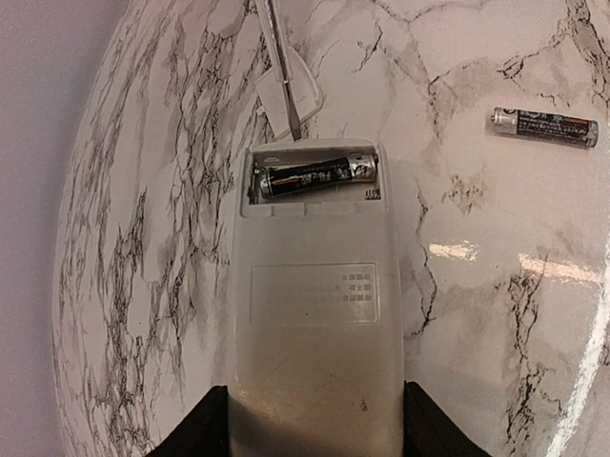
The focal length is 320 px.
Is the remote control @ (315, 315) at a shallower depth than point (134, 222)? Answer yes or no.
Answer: Yes.
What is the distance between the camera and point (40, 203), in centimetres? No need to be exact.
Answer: Looks like 41 cm.
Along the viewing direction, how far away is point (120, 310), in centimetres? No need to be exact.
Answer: 25 cm, roughly.
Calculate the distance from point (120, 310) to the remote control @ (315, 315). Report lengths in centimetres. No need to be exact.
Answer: I get 24 cm.
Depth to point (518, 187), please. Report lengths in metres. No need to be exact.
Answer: I'd estimate 0.10 m.
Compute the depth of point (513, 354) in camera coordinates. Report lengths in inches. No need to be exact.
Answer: 4 in.
